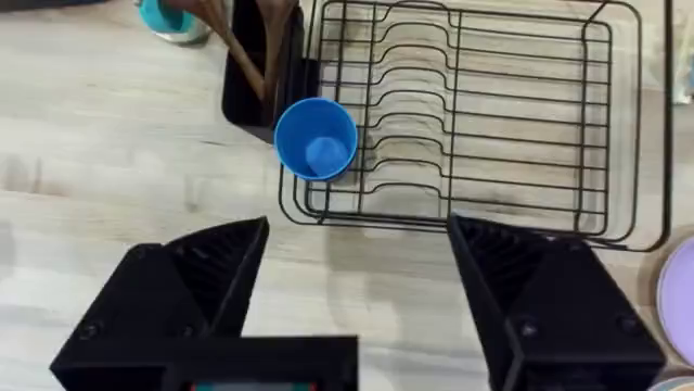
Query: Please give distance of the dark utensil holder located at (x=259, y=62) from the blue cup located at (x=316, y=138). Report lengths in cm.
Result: 10.8
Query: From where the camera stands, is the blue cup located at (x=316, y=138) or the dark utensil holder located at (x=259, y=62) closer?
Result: dark utensil holder
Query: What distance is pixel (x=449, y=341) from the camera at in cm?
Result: 48.5
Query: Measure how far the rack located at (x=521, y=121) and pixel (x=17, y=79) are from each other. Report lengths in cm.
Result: 65.3
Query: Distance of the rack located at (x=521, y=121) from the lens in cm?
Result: 50.9
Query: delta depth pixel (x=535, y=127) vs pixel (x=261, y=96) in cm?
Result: 8.5
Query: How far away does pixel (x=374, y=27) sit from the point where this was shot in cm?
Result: 51.9
